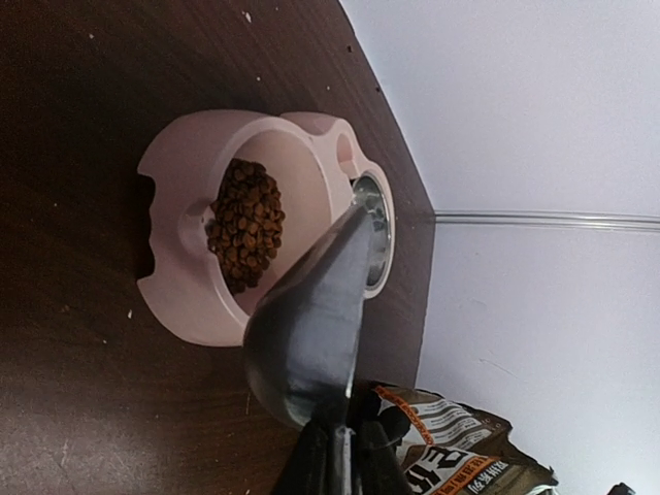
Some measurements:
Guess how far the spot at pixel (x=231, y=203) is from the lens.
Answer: The range from the camera to the spot at pixel (x=231, y=203) is 8.6 in.
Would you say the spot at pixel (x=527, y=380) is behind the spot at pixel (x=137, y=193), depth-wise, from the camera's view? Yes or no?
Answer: Yes
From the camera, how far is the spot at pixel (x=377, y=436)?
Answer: The camera sees the spot at pixel (x=377, y=436) at a depth of 3.2 in.
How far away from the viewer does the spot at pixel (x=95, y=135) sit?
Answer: The camera sees the spot at pixel (x=95, y=135) at a depth of 5.5 in.
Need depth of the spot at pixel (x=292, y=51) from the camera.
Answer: The distance between the camera and the spot at pixel (x=292, y=51) comes out to 11.4 in.
